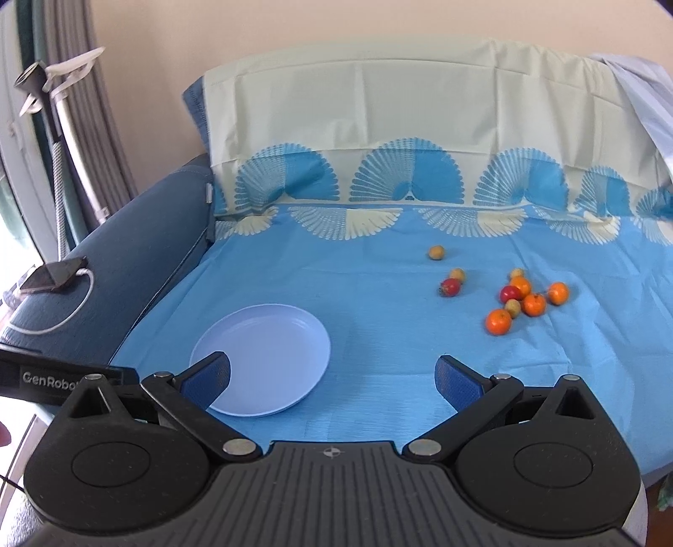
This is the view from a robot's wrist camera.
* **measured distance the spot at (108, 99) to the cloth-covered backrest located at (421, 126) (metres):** 1.067
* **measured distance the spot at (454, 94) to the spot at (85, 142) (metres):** 1.089
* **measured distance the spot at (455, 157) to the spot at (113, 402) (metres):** 0.751
